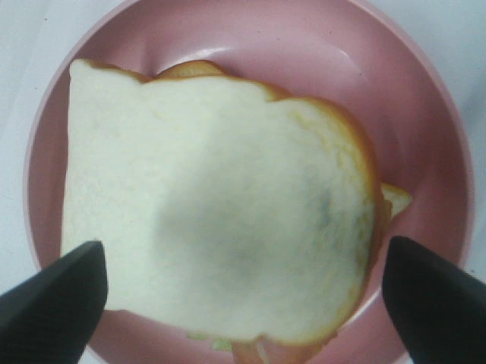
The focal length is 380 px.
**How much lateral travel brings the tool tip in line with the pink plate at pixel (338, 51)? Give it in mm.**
Right: 46 millimetres.

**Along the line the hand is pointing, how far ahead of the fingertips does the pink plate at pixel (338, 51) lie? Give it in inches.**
Roughly 3.2 inches.

